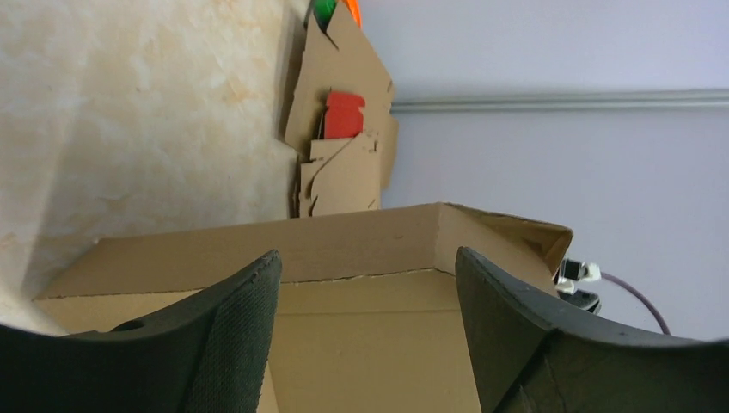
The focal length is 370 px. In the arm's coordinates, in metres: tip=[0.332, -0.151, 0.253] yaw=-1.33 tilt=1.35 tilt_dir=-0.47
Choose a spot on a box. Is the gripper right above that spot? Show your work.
Box: pixel (358, 323)
Spot straight below the gripper: (5, 231)
Gap right in the image ≈ 0.030 m
Gap up in the image ≈ -0.040 m
Image right, in the arm's axes = (cos(yaw), sin(yaw)) = (cos(-1.33), sin(-1.33)) = (0.238, -0.971)
Image up, in the arm's axes = (-sin(yaw), cos(yaw)) = (0.971, 0.238)
Move = gap right × image right + gap up × image up = 0.030 × (0.238, -0.971) + (-0.040) × (0.971, 0.238) = (-0.032, -0.039) m
Target = tip + move = (0.332, -0.151) + (-0.032, -0.039) = (0.300, -0.190) m
Distance to move = √((-0.032)² + (-0.039)²) = 0.050 m
Lined up (within 0.02 m)? 0.050 ≥ 0.02, so no
